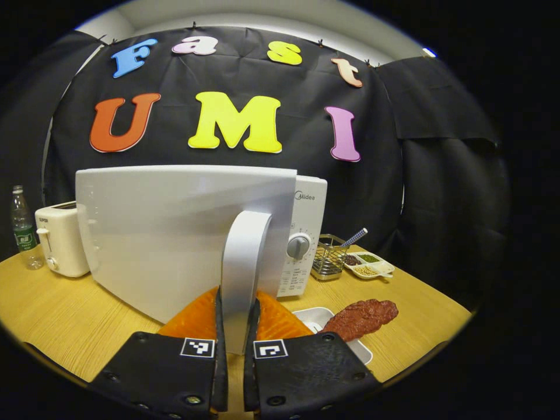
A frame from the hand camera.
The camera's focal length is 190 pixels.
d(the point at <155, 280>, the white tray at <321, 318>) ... 22.5 cm.
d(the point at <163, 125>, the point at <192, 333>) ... 68.3 cm.
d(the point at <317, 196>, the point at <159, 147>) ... 54.7 cm.
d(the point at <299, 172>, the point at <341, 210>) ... 23.8 cm.
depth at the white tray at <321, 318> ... 22.4 cm.
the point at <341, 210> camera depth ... 71.5 cm.
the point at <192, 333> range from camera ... 6.6 cm.
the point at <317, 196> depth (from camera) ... 26.5 cm.
